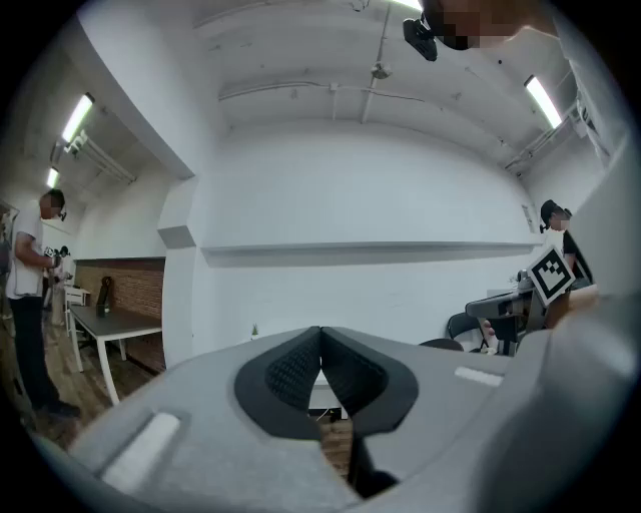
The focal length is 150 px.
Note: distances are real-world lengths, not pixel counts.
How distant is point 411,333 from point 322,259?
3.474 ft

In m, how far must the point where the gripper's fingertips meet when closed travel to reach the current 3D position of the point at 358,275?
1.21

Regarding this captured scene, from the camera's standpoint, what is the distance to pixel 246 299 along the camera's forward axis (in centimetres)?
120.4

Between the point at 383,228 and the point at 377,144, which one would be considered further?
the point at 377,144

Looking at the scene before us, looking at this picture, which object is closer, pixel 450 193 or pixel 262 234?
pixel 262 234

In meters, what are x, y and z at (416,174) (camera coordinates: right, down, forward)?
(1.035, -0.860, 1.354)

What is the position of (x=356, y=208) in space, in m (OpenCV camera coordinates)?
(0.306, -0.388, 1.229)

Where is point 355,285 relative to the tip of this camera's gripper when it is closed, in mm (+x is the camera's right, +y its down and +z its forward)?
(290, 205, 1138)

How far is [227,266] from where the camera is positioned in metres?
1.27

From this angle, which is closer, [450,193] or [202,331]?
[202,331]

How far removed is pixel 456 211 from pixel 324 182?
57.01 inches

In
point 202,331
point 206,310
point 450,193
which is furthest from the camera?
point 450,193

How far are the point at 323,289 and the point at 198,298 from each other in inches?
42.80

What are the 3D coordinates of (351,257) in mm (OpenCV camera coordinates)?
(273, 21, 1304)

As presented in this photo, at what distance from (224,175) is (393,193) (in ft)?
5.54

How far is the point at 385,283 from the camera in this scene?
125.5 cm

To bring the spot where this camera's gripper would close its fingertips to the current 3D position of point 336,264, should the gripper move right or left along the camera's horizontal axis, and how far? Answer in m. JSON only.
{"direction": "right", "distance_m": 0.131}

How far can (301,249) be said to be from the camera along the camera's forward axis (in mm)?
1311

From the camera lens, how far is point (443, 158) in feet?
4.79

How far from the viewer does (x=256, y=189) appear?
1265mm

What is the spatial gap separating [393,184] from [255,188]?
1.30 meters

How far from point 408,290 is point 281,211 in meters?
1.31

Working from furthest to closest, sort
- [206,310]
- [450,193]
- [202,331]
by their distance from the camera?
[450,193]
[206,310]
[202,331]

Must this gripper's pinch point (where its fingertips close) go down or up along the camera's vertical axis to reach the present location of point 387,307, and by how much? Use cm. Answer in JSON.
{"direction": "down", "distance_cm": 40.2}

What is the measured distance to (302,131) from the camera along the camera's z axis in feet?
4.82

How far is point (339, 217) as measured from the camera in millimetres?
1206

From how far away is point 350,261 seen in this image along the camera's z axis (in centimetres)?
129.5
